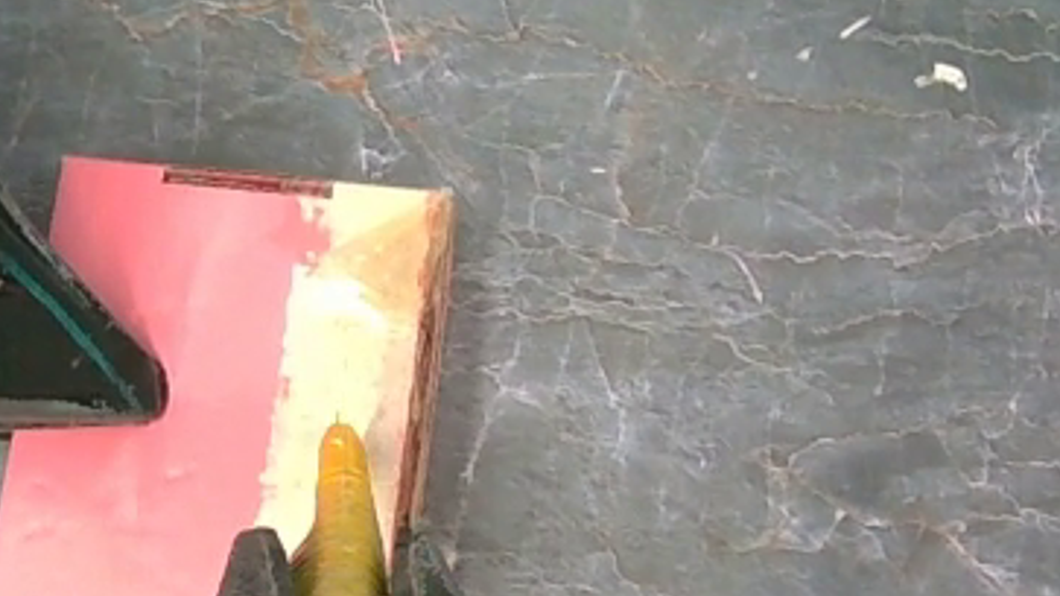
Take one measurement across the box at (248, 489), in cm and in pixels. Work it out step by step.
Actual size ≈ 8.0 cm
Edges: (9, 447), (409, 518)
Size in pixels = √((409 - 9)² + (518 - 447)²) = 406 px
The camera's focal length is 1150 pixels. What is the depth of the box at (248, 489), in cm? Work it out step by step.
Depth = focal length × actual size / size in pixels = 1150 × 8.0 / 406 = 22.7 cm
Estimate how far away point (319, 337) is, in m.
0.22
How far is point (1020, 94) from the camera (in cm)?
25.0
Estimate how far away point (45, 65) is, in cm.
26.6
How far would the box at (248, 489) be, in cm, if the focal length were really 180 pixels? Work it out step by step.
Depth = focal length × actual size / size in pixels = 180 × 8.0 / 406 = 3.5 cm
